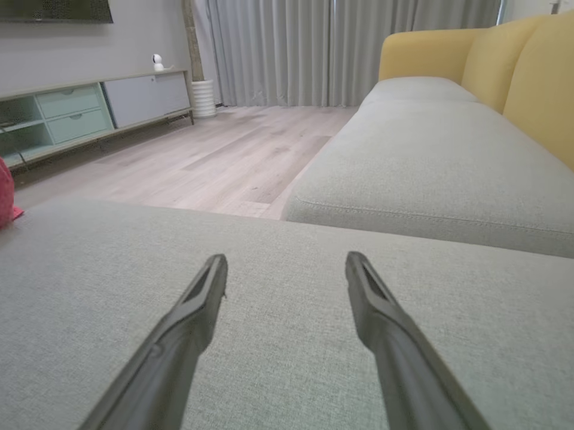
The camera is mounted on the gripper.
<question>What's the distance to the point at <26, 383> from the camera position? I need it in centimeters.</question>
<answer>approx. 18.6 cm</answer>
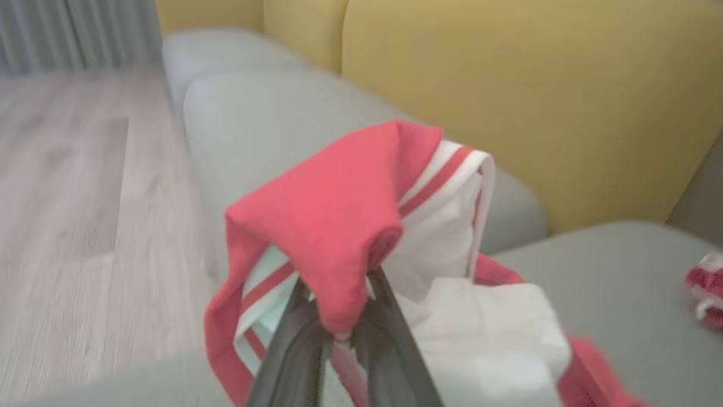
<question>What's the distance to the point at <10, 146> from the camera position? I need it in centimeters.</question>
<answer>approx. 151.0 cm</answer>
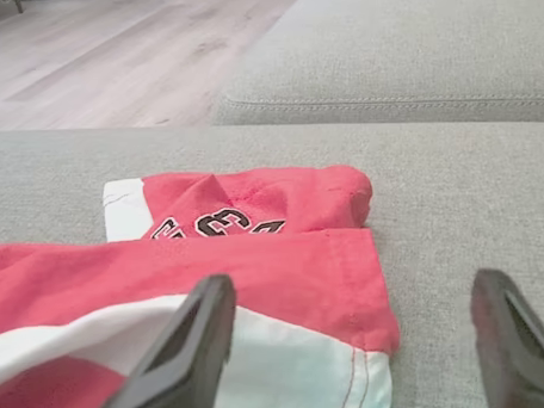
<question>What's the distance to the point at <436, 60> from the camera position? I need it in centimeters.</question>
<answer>approx. 59.0 cm</answer>
